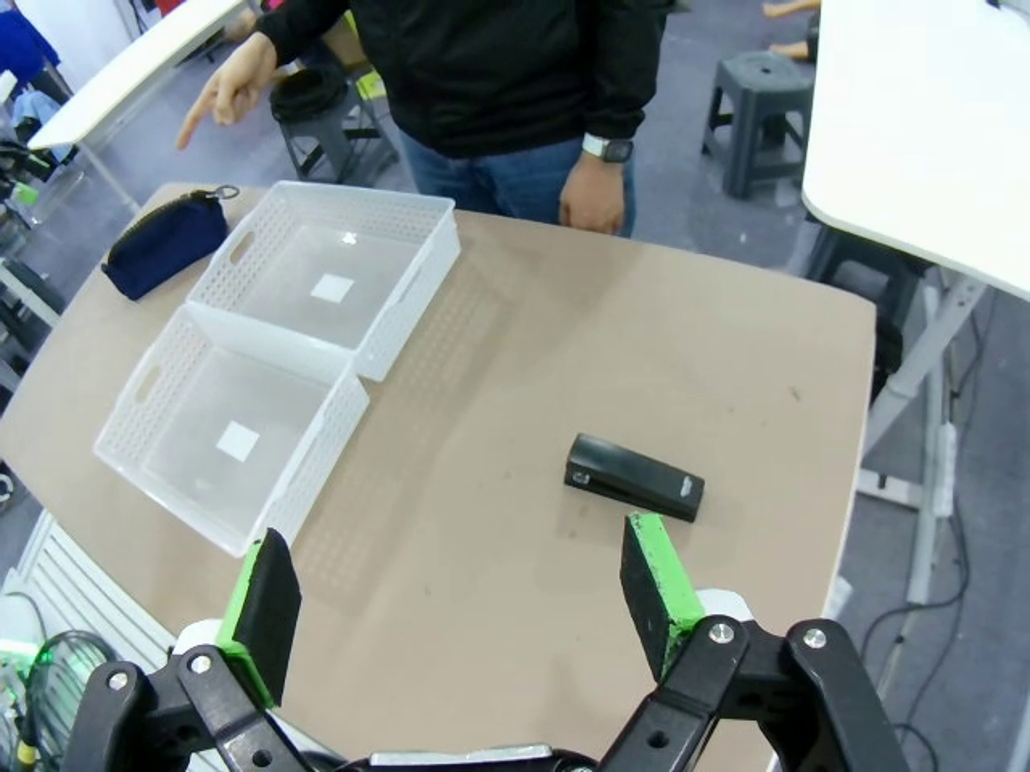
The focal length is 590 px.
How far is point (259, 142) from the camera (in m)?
2.468
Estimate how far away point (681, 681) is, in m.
0.088
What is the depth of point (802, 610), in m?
0.413
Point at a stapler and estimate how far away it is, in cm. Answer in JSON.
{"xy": [636, 476], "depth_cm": 45.3}
